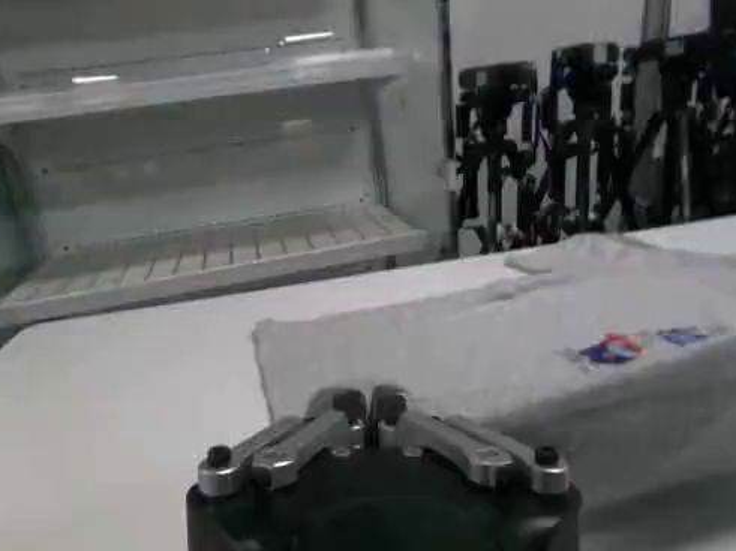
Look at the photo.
Locate the shirt with one point. If something is missing from the image, reply "not visible".
[531, 345]
How much farther from the viewer is point [329, 234] than point [403, 354]? Answer in inches. Reply in plain English.
Estimated 27.7 in.
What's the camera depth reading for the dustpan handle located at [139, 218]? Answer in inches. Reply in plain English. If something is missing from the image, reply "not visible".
not visible
What is the true 3D distance from point [87, 279] to point [454, 232]? Answer in inches. Reply in plain English.
My estimate is 30.7 in.
